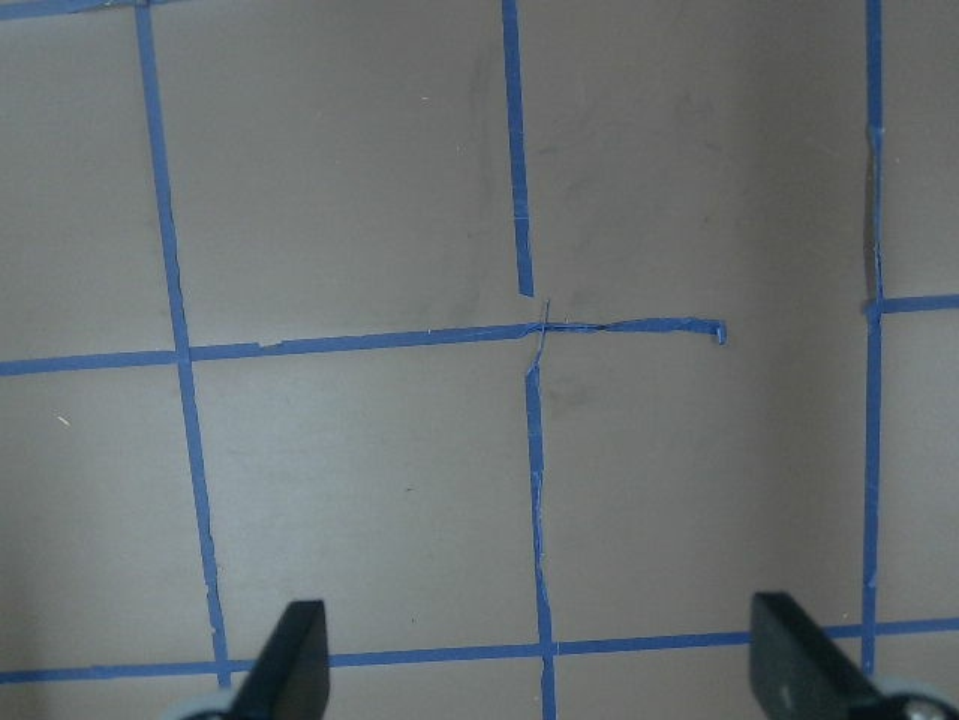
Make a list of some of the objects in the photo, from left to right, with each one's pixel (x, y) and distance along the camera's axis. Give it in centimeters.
1. blue tape: [143, 359], 49.3 cm
2. blue tape: [201, 668], 52.7 cm
3. blue tape: [528, 650], 52.0 cm
4. blue tape: [733, 638], 51.6 cm
5. blue tape: [875, 78], 45.6 cm
6. blue tape: [925, 303], 47.7 cm
7. blue tape: [940, 624], 51.1 cm

